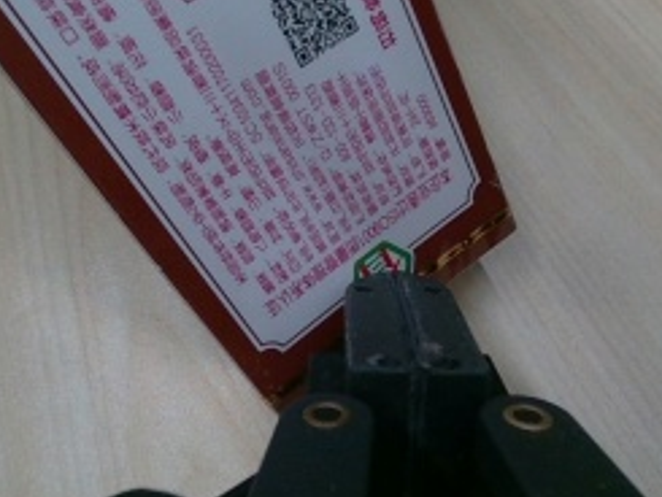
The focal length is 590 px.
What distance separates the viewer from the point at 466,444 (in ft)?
0.243

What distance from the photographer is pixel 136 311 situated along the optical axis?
13.7 centimetres

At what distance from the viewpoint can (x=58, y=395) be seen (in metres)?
0.131

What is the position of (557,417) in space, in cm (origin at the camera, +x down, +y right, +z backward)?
(2.0, 2.7, -6.8)

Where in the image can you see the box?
[279,128]

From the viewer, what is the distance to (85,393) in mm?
130

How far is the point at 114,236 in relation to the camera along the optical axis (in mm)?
147

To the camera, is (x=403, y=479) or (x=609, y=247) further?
(x=609, y=247)

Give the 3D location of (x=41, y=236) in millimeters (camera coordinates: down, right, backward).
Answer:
(-3, -74, -150)

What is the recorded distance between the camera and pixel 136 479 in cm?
12.1

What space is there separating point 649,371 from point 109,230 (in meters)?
0.128

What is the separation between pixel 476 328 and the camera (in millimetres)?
125

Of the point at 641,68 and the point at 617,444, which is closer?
the point at 617,444

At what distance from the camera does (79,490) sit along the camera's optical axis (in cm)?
12.1

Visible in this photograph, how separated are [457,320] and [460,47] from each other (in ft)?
0.325

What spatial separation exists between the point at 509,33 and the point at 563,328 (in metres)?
0.081

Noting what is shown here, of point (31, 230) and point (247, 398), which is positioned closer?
point (247, 398)

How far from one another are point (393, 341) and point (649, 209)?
0.085 metres
